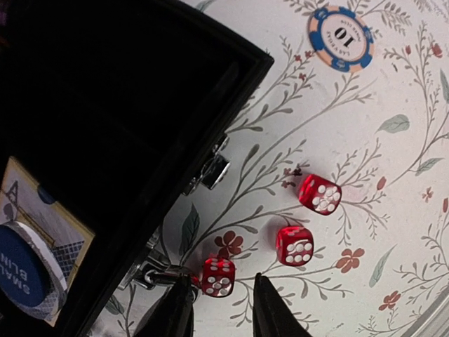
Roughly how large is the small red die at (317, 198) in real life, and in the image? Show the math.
Physical span ≈ 1.5 cm
Edge pixels: (312, 210), (327, 180)
Apparent span = sqrt((327 - 312)^2 + (210 - 180)^2) = 34 px
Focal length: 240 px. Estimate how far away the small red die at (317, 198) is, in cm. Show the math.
Distance from the camera = focal length * physical span / apparent span = 240 * 1.5 / 34 = 10.6 cm
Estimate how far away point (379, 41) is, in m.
0.106
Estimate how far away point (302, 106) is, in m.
0.112
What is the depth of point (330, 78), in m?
0.110
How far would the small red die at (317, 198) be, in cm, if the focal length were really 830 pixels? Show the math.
Distance from the camera = focal length * physical span / apparent span = 830 * 1.5 / 34 = 36.6 cm
